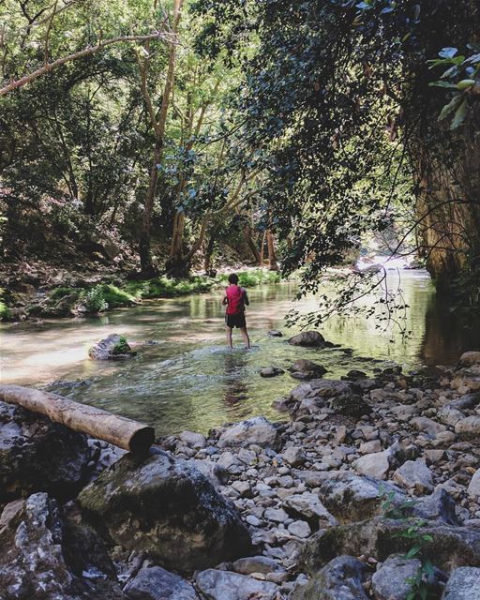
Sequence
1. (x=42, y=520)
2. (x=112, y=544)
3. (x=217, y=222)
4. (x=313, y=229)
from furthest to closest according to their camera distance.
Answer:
1. (x=217, y=222)
2. (x=313, y=229)
3. (x=112, y=544)
4. (x=42, y=520)

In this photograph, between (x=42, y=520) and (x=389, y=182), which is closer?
(x=42, y=520)

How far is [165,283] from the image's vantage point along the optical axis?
75.7 feet

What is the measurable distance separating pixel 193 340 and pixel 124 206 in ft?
60.0

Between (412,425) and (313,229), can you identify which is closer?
(412,425)

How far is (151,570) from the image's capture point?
2727 mm

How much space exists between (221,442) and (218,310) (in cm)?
1261

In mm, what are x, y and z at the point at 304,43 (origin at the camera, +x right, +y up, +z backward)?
(810, 3232, -5871)

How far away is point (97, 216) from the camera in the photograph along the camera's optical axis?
26.3 metres

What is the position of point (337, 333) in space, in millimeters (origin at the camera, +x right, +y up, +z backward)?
(2672, -908, -12703)

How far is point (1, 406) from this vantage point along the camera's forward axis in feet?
12.8

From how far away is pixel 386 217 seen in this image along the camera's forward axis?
7.36 m

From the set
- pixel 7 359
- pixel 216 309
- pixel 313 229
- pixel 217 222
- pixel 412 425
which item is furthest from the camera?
pixel 217 222

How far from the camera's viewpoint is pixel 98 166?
877 inches

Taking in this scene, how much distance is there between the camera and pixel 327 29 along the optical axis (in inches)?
217

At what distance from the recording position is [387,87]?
18.7 feet

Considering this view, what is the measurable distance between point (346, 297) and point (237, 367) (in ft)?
8.65

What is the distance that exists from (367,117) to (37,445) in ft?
19.1

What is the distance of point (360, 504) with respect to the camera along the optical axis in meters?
3.07

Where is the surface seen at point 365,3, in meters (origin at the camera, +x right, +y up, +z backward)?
(0.72, 1.70, -2.67)

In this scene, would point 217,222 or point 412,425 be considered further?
point 217,222

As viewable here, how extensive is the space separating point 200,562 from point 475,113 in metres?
5.79

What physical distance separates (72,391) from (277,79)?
18.2ft
